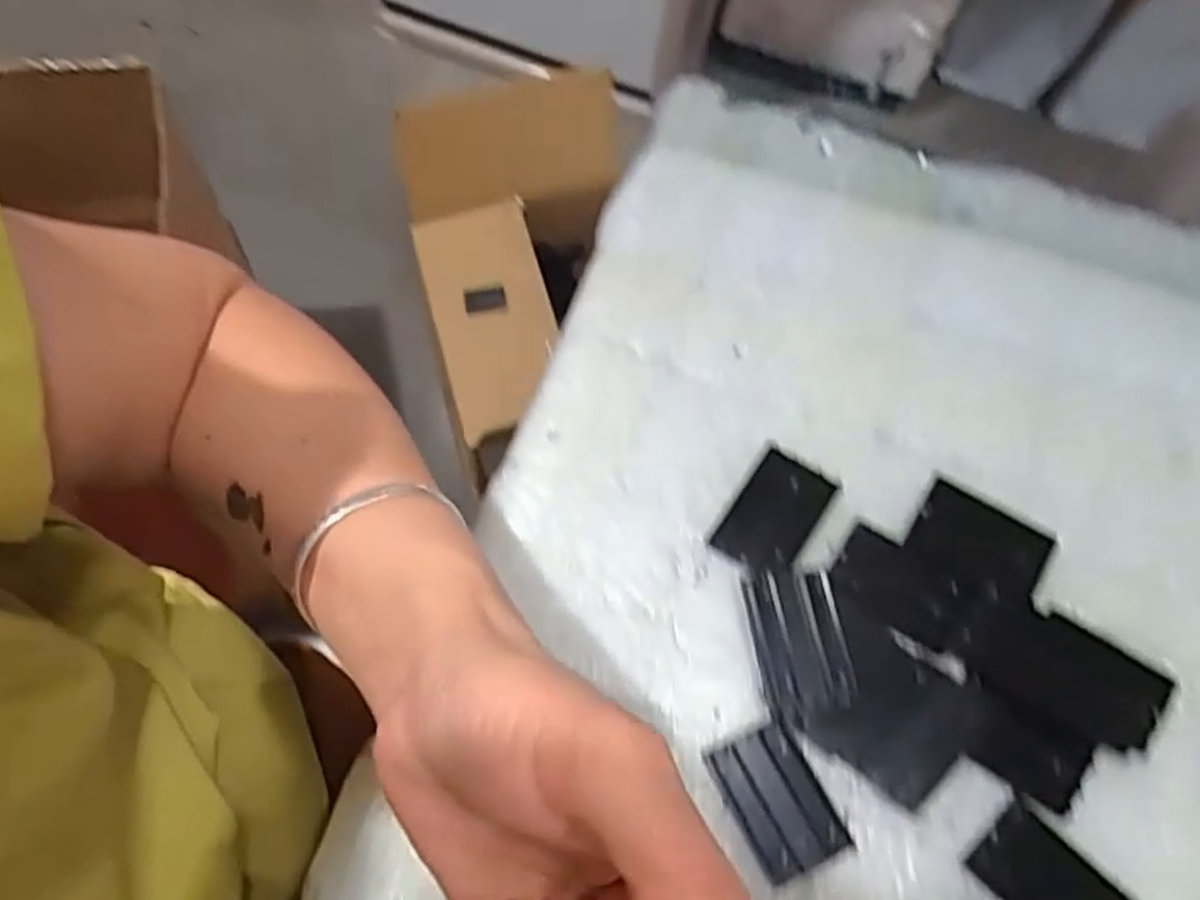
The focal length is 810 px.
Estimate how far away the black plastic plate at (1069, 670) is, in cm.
31.7
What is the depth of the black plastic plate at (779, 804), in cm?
30.8
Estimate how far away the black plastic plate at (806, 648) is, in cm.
32.3
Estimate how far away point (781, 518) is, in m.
0.34
